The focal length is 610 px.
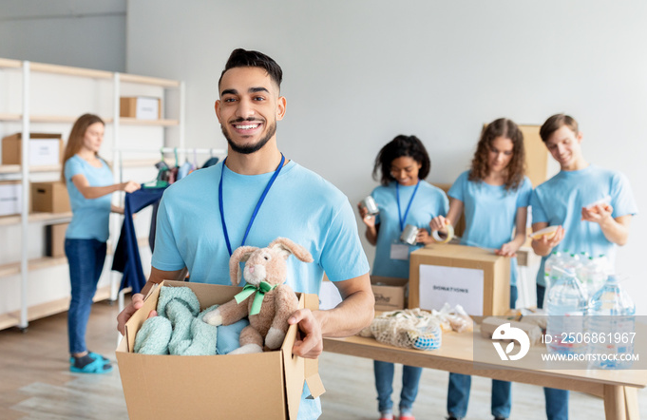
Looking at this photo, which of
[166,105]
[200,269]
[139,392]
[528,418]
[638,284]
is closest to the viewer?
[139,392]

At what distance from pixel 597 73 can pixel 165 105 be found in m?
3.77

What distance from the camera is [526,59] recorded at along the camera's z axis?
453cm

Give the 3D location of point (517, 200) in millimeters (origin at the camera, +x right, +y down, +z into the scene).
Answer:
(941, -48, 2977)

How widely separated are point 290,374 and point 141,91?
16.0 feet

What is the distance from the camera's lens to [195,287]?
53.2 inches

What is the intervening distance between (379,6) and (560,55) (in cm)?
148

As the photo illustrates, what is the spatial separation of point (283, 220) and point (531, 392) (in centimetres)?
287

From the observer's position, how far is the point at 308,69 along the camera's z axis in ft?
17.4

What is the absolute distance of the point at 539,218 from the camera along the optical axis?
2841mm

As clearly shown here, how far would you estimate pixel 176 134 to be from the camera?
19.2 ft

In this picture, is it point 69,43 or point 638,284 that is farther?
point 69,43

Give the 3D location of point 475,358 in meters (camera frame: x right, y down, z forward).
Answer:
(0.53, 0.52, 2.15)

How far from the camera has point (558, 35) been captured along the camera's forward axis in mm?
4420

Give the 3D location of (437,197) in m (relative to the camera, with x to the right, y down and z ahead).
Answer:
(0.60, -0.07, 3.22)

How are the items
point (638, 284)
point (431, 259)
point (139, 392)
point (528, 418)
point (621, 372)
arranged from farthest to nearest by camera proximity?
point (638, 284), point (528, 418), point (431, 259), point (621, 372), point (139, 392)

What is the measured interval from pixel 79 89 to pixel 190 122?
1.14 meters

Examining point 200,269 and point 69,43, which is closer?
point 200,269

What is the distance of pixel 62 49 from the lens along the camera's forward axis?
21.8 feet

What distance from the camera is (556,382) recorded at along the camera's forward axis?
6.72 ft

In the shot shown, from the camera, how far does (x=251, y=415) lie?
3.73 feet

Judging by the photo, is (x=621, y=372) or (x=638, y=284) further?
(x=638, y=284)

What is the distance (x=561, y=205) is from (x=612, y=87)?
2004 millimetres
